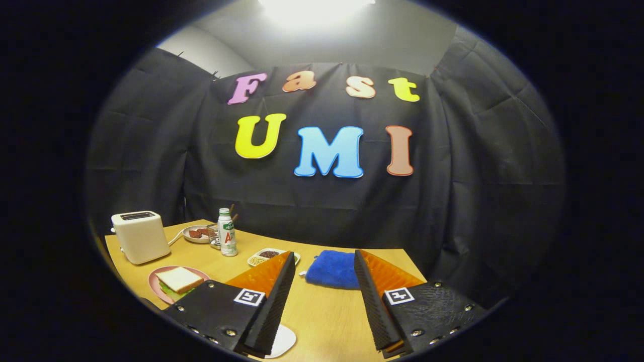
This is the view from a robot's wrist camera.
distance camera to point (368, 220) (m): 0.763
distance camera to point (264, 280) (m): 0.086
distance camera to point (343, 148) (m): 0.784
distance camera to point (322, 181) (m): 0.791
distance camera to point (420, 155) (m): 0.737
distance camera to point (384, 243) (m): 0.751
